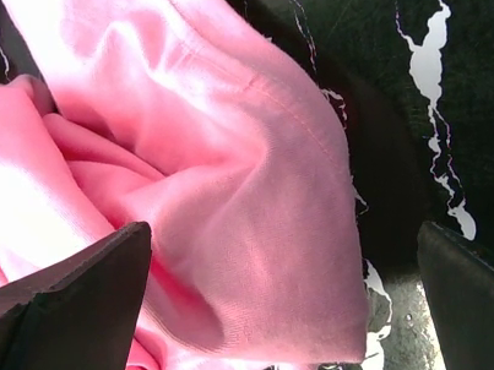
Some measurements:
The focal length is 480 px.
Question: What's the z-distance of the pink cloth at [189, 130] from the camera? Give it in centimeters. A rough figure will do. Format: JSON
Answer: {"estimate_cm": 18}

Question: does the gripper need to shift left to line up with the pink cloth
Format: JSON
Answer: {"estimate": true}

